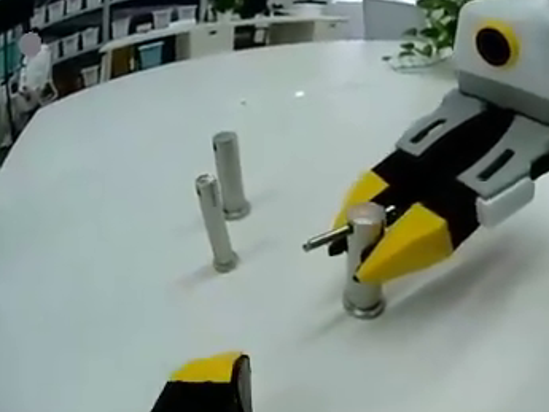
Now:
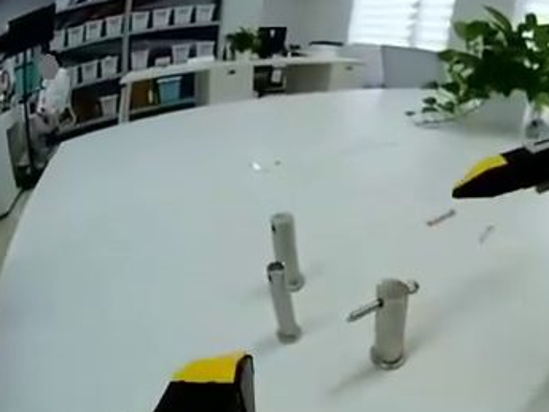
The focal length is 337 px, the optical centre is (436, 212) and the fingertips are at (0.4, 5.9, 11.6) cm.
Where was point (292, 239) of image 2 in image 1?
[236, 162]
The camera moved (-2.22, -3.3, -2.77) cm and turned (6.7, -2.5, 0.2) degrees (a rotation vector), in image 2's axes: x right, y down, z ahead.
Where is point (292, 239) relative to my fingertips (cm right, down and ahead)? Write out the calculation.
Same point in image 1: (236, 162)
Lens distortion: too large to triangulate
Depth ≈ 24.6 cm
Right of the camera ≈ -11.2 cm
Down from the camera ≈ 2.1 cm
From the fingertips = (right, down, depth) − fingertips = (-11.2, 2.1, 24.6) − (0.4, 5.9, 11.6) = (-11.6, -3.8, 13.0) cm
Would closing now pinch that exact spot? no
